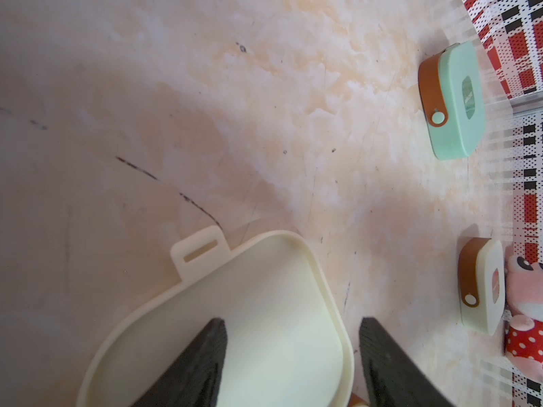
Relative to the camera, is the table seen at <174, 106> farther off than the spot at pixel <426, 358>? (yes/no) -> no
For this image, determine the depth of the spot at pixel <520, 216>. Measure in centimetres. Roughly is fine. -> 52 centimetres
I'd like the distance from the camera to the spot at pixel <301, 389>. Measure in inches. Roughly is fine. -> 5 inches
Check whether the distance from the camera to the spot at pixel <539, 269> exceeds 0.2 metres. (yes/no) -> yes
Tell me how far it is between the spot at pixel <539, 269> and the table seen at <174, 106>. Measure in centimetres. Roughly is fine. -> 66 centimetres
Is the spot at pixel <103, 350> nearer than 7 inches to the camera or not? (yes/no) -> yes
